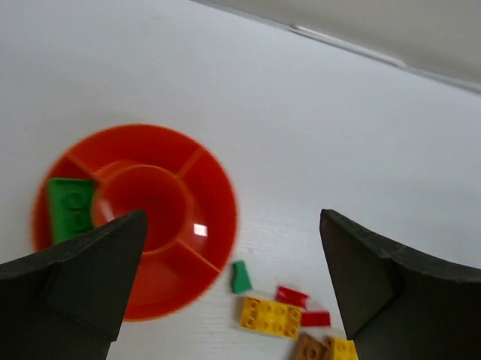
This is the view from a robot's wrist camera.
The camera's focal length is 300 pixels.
(1) Does the green brick at pixel <71, 206> miss out on being the less distant of it and the yellow brick at pixel <270, 317> from the lens?
Solution: no
(2) Suppose you tipped the photo onto its side so its top edge faced right. Which of the yellow brick at pixel <270, 317> or the green brick at pixel <71, 206> would sit nearer the left edge?
Solution: the yellow brick
(3) After rotating the photo 90 degrees counterclockwise, is the yellow brick at pixel <270, 317> higher or lower than the green brick at pixel <71, 206>?
Solution: higher
(4) Comparing closeness to the camera, which of these claims is accurate: the green brick at pixel <71, 206> is nearer or the yellow brick at pixel <270, 317> is nearer?
Solution: the green brick is nearer
(5) If the yellow brick at pixel <270, 317> were nudged slightly to the left from the camera's view, would the yellow brick at pixel <270, 317> and the green brick at pixel <71, 206> end up closer together or further apart?
Solution: closer together
